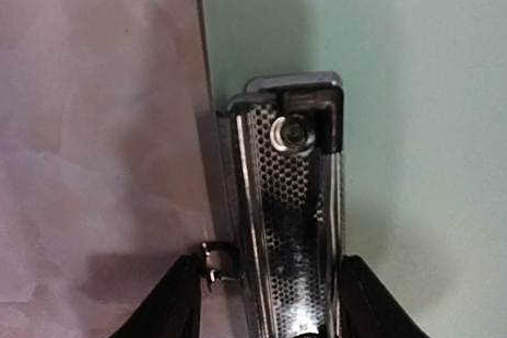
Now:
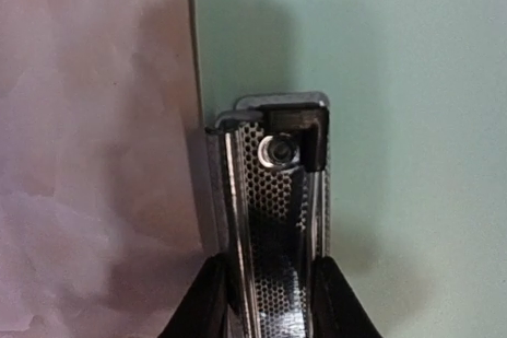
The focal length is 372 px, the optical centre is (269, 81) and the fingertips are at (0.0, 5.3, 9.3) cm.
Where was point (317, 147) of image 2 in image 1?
[333, 129]
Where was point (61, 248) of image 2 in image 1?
[67, 209]
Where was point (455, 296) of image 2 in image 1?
[474, 288]
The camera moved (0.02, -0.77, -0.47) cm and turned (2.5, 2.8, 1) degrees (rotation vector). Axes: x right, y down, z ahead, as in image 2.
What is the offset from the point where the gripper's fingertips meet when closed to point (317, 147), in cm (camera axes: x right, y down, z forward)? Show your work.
Same point in image 1: (333, 129)
Lens distortion: small
Corrected for the turn = (333, 129) rotated by (-2.5, -2.8, -1) degrees = (316, 144)
Shift in y = 144 - 147 = -3 px, too small to triangulate
Depth by eye ≈ 8.4 cm
Right of the camera = (x - centre x) × depth / focal length = (317 - 269) × 8.4 / 372 = 1.1 cm
Down from the camera = (y - centre y) × depth / focal length = (147 - 81) × 8.4 / 372 = 1.5 cm
Offset = (right, down, depth) - fingertips = (1.1, 1.5, 8.4) - (0.0, 5.3, 9.3) = (1.1, -3.8, -0.9) cm
Would the fingertips close on that exact spot? no
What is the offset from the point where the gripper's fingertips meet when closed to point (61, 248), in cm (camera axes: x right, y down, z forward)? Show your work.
Same point in image 1: (67, 209)
Lens distortion: too large to triangulate
Depth by eye ≈ 8.7 cm
Right of the camera ≈ -5.9 cm
Down from the camera ≈ 4.7 cm
Offset = (right, down, depth) - fingertips = (-5.9, 4.7, 8.7) - (0.0, 5.3, 9.3) = (-5.9, -0.6, -0.6) cm
Would the fingertips close on that exact spot? no
